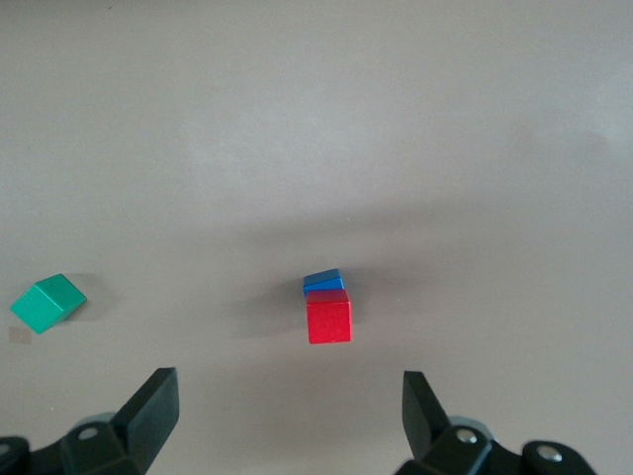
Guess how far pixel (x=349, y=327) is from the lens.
Close to 434 millimetres.
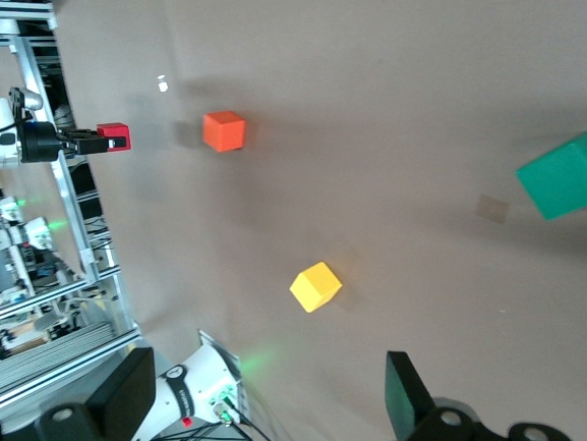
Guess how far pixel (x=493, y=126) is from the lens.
Close to 371 millimetres.
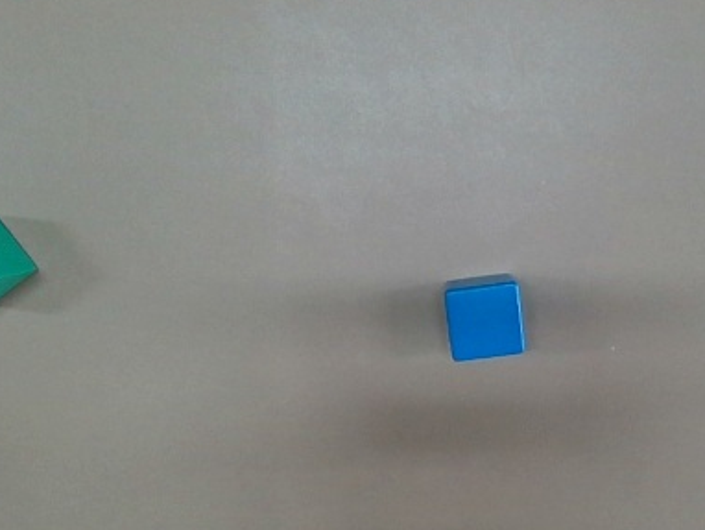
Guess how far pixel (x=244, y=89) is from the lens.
Close to 523 millimetres.
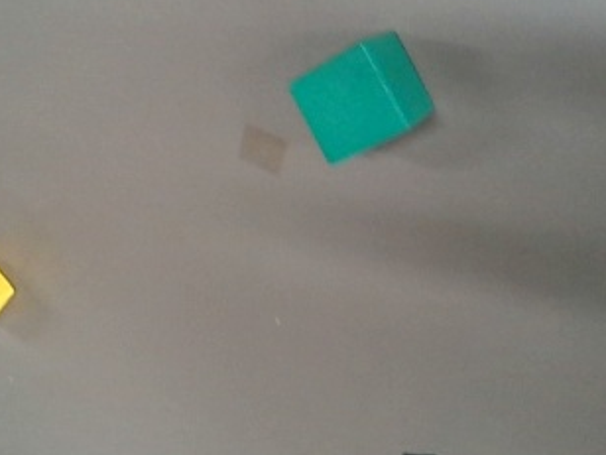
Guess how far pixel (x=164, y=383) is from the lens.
Close to 565 millimetres.
